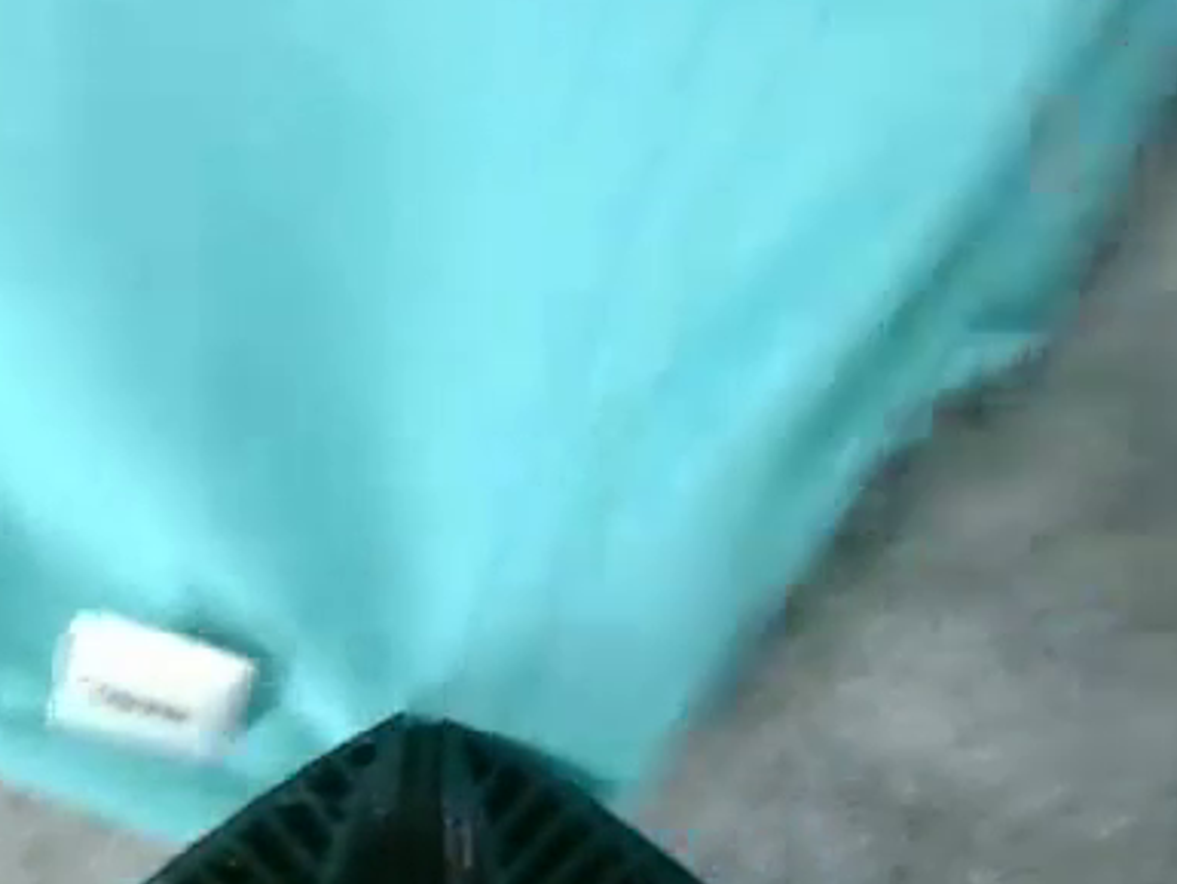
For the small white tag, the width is 1.0 in.
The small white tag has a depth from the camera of 6.4 in.
